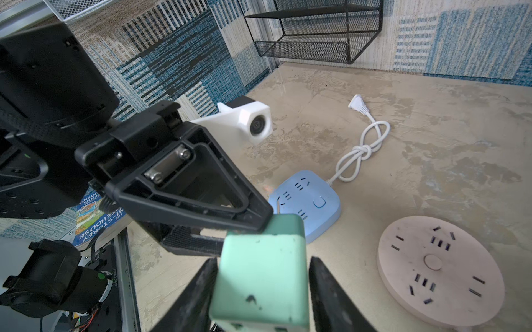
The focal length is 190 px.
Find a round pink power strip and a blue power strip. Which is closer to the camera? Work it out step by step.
Round pink power strip: pixel (440, 270), depth ≈ 19.3 cm
Blue power strip: pixel (308, 201), depth ≈ 29.3 cm
Compare the depths: 19.3 < 29.3
Answer: round pink power strip
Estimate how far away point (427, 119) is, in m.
0.338
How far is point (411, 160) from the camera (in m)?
0.303
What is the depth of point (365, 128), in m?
0.377
